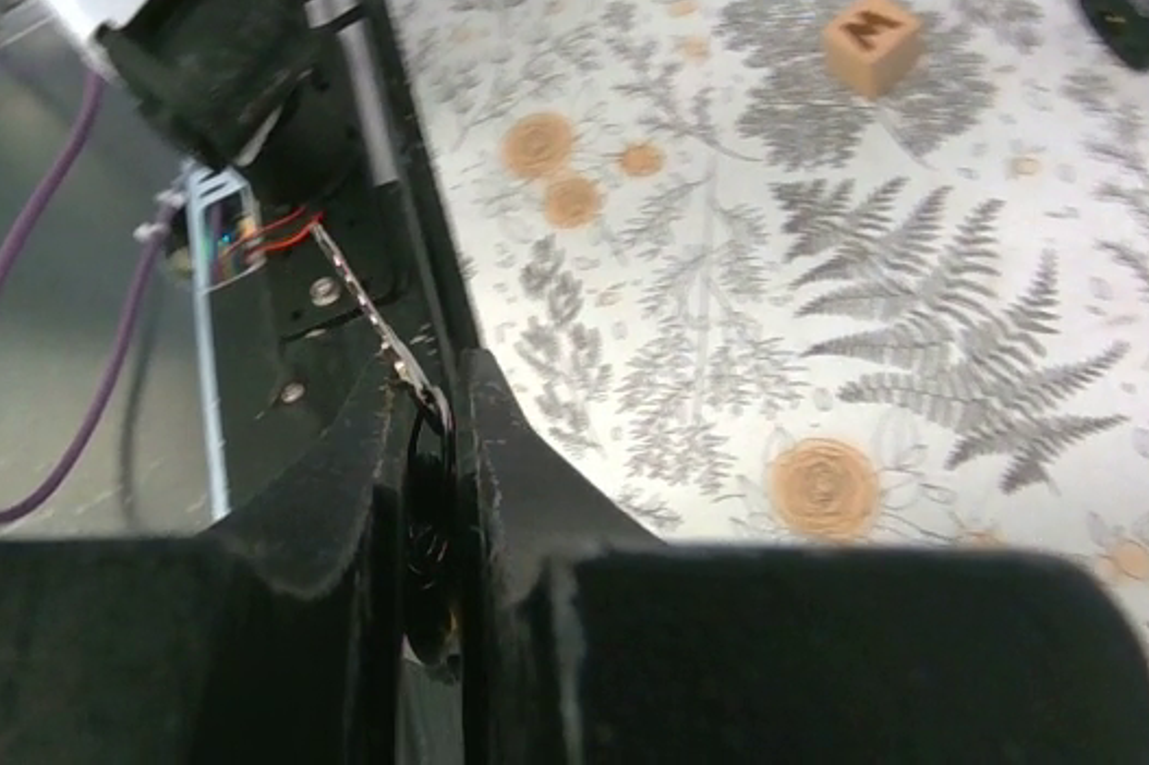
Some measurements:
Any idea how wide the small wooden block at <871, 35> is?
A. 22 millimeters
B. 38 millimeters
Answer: B
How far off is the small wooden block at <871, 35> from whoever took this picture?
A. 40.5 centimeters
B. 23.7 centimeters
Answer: A
